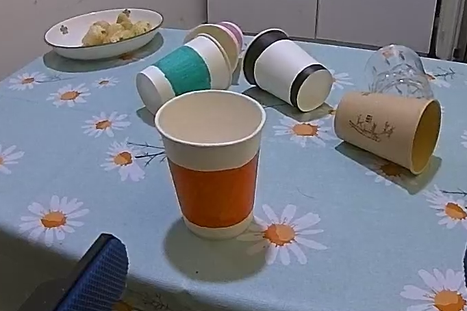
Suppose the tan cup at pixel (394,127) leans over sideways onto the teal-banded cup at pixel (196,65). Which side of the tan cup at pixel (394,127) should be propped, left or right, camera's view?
Left
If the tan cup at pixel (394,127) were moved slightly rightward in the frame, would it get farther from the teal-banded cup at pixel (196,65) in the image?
Yes
